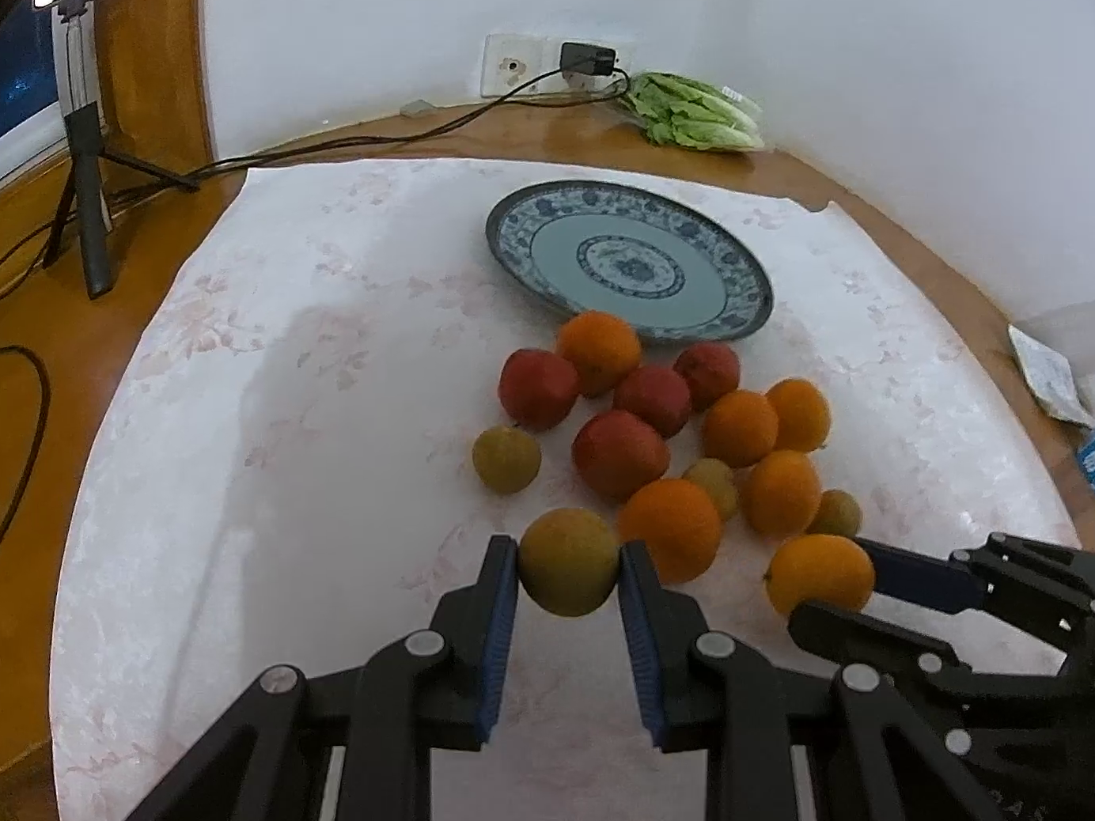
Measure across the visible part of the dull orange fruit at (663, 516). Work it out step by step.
Real span: about 3.3 cm
Opposite edges: (638, 490), (710, 564)
Span in pixels = sqrt((710 - 638)^2 + (564 - 490)^2) = 103 px
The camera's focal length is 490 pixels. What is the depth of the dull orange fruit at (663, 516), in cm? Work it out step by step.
Depth = focal length * real span / span in pixels = 490 * 3.3 / 103 = 15.7 cm
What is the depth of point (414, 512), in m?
0.163
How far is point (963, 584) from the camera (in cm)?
11.5
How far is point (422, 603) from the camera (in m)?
0.144
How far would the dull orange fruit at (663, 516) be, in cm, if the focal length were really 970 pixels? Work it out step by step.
Depth = focal length * real span / span in pixels = 970 * 3.3 / 103 = 31.1 cm
